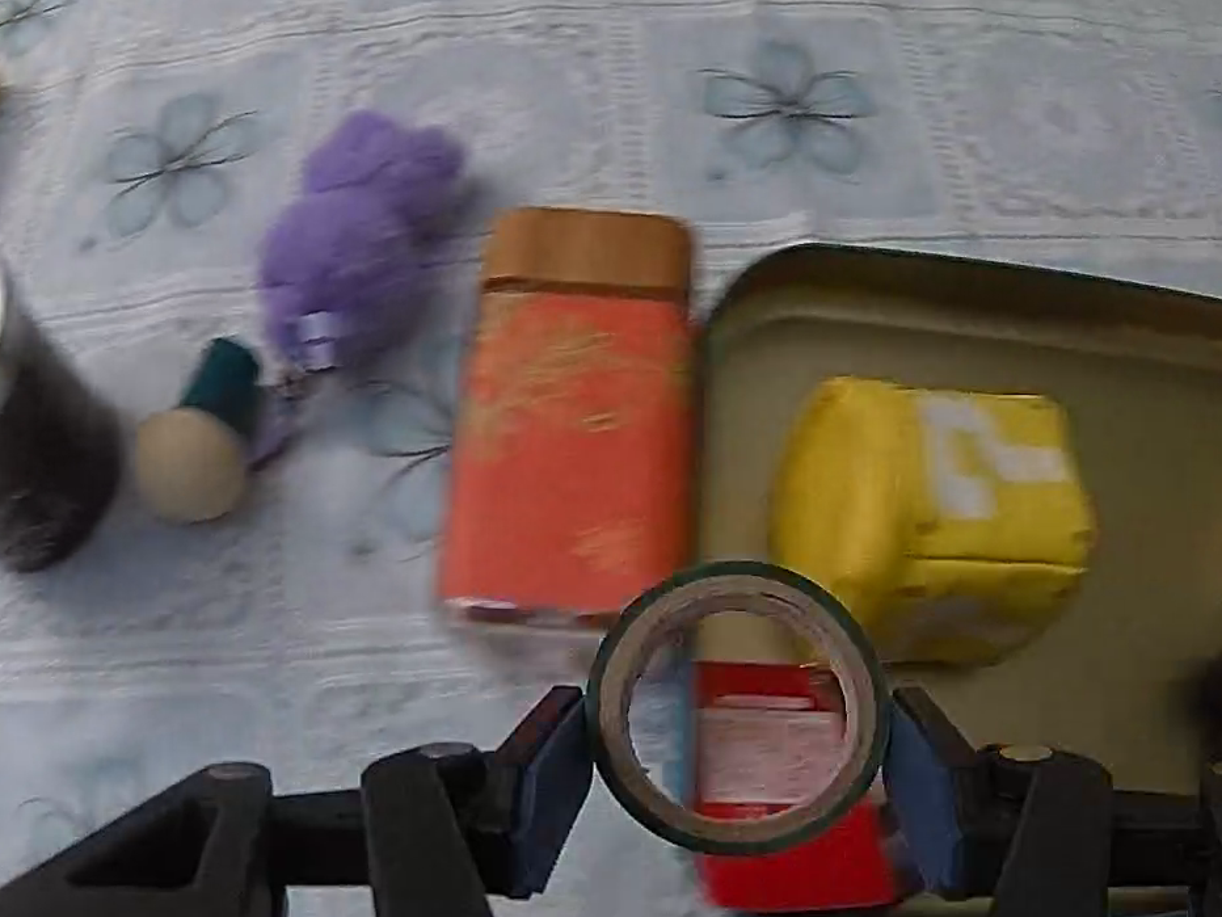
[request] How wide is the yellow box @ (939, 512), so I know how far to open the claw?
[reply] ~90 millimetres
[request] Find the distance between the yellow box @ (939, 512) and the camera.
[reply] ~236 millimetres
